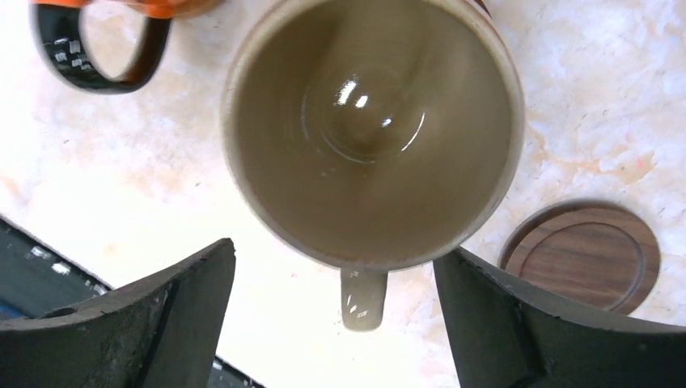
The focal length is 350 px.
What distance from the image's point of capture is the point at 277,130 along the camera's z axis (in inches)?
4.90

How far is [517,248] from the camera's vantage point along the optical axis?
0.20 m

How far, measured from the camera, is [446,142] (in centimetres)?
13.0

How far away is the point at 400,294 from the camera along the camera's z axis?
229mm

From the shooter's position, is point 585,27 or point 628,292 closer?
point 585,27

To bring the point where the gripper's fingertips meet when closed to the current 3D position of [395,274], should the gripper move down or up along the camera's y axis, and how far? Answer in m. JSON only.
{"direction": "down", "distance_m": 0.030}

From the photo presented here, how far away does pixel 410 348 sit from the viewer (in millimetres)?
243

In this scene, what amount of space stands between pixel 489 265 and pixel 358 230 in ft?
0.14

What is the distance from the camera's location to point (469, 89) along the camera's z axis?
0.11 m

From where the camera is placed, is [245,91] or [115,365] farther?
[245,91]

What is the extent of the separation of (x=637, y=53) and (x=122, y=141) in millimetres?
282

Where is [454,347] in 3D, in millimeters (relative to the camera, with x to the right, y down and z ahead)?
(38, 52, 120)

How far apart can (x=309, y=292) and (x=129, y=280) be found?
0.13 m

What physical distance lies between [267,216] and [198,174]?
12.2 cm

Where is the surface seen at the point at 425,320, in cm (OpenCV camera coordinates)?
(5.5, 8.3, 23.4)

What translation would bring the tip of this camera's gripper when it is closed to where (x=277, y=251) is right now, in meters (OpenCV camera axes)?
(-0.039, 0.015, 0.076)

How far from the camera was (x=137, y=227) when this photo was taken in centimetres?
22.7

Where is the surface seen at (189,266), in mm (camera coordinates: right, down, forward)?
(-46, 21, 105)

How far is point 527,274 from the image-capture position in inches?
8.30

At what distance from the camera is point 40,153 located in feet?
0.70

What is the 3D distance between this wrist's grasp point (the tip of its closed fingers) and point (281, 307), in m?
0.11

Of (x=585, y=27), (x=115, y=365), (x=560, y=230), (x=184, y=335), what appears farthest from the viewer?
(x=560, y=230)

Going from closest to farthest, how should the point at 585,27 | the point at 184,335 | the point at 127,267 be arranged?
the point at 184,335, the point at 585,27, the point at 127,267

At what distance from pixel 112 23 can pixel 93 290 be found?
0.584 ft

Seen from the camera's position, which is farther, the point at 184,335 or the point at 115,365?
the point at 184,335

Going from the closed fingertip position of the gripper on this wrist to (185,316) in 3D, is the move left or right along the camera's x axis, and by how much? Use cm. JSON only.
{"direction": "left", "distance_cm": 4.1}

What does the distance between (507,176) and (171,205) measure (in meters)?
0.20
